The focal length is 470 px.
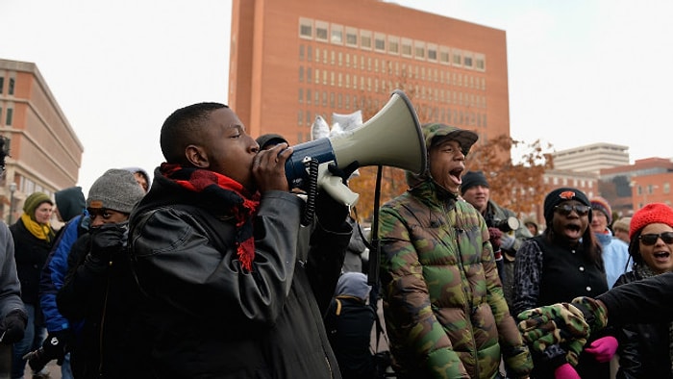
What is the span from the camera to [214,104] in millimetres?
1700

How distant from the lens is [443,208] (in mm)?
2727

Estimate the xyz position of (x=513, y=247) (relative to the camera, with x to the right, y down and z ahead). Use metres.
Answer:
(1.69, 0.55, 4.43)

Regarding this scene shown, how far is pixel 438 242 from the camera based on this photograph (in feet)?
8.43

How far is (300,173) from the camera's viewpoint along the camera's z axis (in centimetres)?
164

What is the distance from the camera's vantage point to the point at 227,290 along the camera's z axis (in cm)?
132

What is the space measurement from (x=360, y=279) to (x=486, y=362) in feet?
5.46

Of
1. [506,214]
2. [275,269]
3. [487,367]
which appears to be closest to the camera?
[275,269]

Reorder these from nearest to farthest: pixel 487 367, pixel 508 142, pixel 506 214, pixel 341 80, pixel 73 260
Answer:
pixel 487 367 < pixel 73 260 < pixel 506 214 < pixel 508 142 < pixel 341 80

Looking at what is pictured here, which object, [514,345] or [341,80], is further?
[341,80]

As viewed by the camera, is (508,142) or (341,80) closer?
(508,142)

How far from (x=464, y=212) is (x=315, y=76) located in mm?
70663

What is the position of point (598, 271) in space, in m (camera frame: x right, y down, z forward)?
(1.86, 0.58, 3.31)

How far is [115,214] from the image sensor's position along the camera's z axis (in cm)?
289

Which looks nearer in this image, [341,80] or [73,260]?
[73,260]

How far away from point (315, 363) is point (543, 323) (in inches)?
31.6

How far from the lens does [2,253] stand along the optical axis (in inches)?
112

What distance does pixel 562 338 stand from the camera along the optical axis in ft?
5.36

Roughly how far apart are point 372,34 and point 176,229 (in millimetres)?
78525

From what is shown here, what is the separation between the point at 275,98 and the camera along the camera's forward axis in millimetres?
67750

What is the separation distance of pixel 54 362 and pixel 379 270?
20.2 ft

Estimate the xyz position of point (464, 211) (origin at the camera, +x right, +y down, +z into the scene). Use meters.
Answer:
(0.77, 0.13, 2.81)

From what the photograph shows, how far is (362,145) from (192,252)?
0.79 meters
